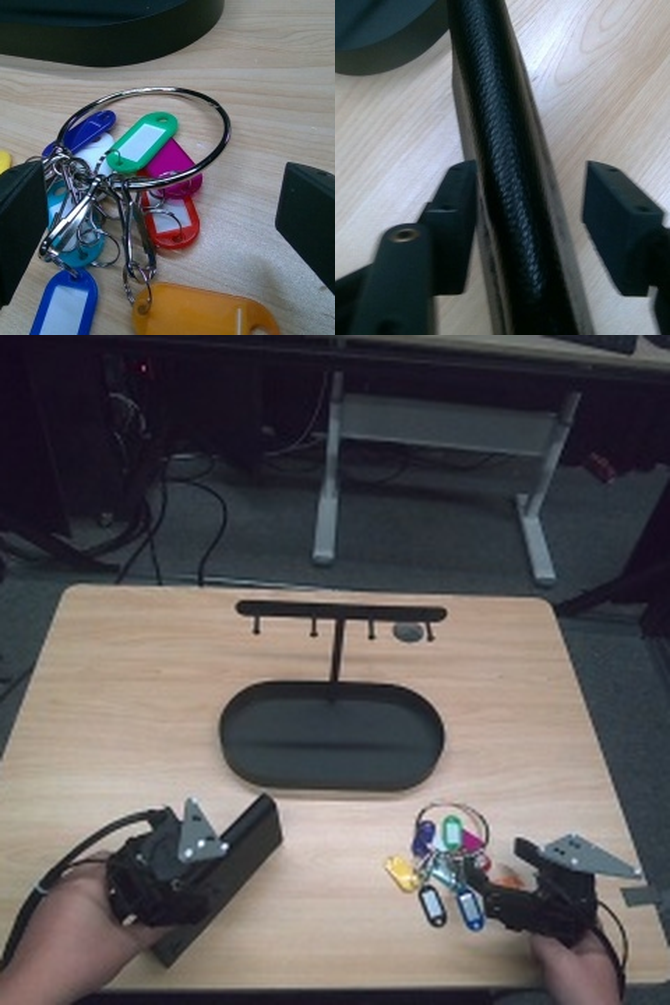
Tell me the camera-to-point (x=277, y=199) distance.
0.134m.
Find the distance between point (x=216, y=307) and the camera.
0.104m.
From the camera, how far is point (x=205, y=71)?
0.192m.
